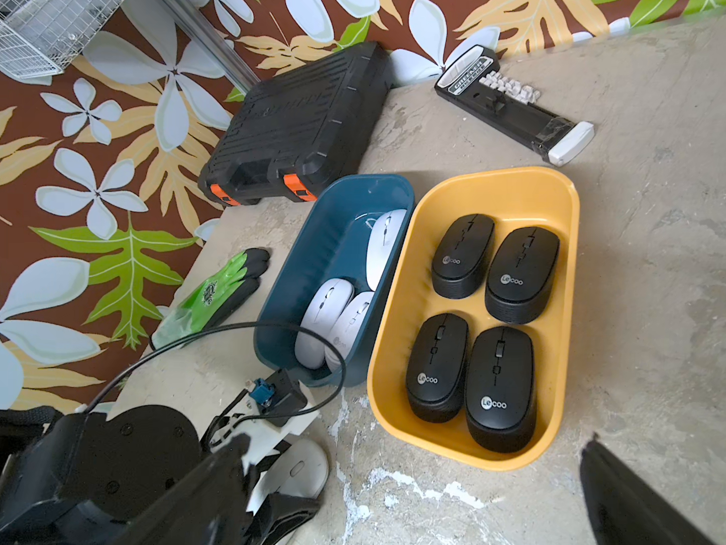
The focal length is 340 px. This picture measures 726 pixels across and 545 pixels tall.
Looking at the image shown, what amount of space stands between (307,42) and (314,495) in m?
0.704

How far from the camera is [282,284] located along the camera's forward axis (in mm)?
453

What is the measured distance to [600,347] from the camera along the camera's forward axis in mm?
264

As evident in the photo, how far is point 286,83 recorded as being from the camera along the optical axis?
2.283ft

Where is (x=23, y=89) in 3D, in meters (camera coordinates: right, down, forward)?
(-0.514, -0.262, 0.590)

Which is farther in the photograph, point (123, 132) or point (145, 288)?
point (145, 288)

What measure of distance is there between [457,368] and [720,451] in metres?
0.187

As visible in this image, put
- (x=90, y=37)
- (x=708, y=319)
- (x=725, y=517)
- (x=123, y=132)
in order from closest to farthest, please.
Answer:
(x=725, y=517) < (x=708, y=319) < (x=90, y=37) < (x=123, y=132)

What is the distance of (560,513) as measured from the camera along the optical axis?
238mm

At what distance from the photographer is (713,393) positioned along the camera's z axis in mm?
211

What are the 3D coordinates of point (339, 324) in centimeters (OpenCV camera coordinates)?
(-2.5, 5.6, 40.7)

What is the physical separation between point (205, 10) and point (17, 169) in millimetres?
422

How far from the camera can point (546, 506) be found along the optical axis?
0.245 m

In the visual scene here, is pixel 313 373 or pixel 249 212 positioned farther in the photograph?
pixel 249 212

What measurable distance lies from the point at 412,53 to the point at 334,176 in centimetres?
26.7

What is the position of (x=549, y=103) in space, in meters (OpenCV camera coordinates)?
(0.239, -0.201, 0.403)

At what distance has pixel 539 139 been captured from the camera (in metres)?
0.370

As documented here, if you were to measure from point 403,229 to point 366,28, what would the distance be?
413 millimetres

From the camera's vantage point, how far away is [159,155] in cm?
73.5

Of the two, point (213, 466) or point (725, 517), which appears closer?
point (213, 466)

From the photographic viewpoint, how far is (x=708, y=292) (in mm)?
235

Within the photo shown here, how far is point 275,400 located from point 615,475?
0.889ft

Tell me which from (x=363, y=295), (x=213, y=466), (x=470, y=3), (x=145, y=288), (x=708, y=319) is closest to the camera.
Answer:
(x=213, y=466)
